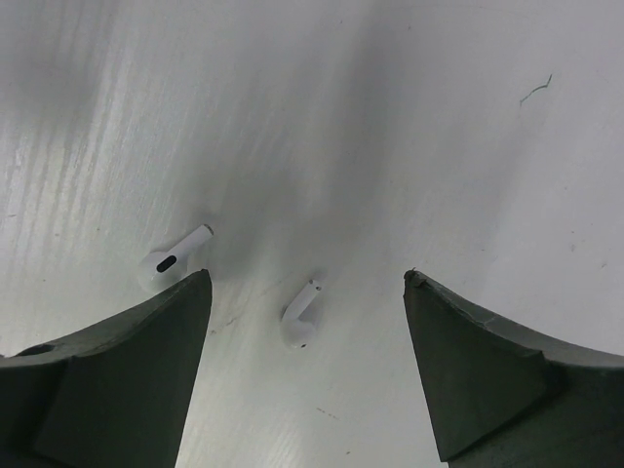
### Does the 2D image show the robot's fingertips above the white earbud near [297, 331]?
yes

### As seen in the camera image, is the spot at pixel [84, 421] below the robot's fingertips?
yes

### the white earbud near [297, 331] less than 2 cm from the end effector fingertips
no

